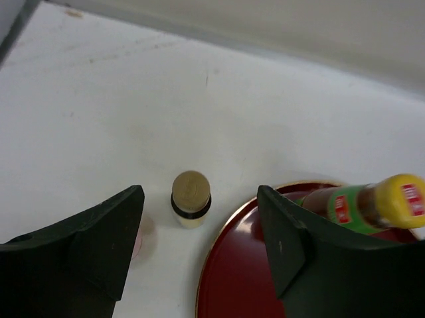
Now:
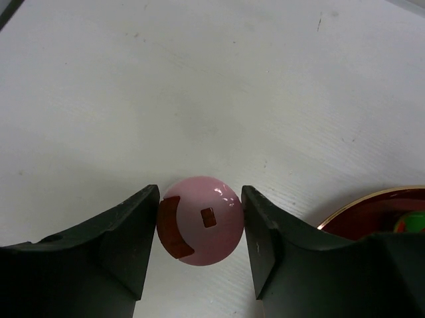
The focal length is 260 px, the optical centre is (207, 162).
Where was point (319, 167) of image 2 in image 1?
[224, 182]
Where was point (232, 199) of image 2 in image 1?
moved
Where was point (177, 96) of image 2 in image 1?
[111, 153]
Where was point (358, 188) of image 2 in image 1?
[254, 191]
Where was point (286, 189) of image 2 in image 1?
hidden
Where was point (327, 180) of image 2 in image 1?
[231, 190]
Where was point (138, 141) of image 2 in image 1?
[87, 192]
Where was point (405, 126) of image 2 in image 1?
[280, 139]
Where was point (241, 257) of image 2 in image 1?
[178, 260]
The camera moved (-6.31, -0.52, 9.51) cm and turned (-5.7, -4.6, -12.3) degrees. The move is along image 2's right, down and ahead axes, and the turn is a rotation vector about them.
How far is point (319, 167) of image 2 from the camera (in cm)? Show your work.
Same point in image 1: (224, 182)
Lens distortion: small
Corrected for the turn = (224, 182) rotated by (5.7, 4.6, 12.3) degrees = (243, 162)
Parallax in x = 243 − 319 = -76 px
Pixels from centre = 243 − 207 = 36 px
Depth = (focal length × move right − pixels from centre × move ahead) / parallax = (260 × (-6.31) − 36 × 9.51) / (-76) = (-1640.6 − 342.36) / (-76) = -1982.96 / (-76) = 26.1 cm
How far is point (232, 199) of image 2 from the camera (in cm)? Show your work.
Same point in image 1: it moved, so can't triangulate
Depth by eye ≈ 13.6 cm
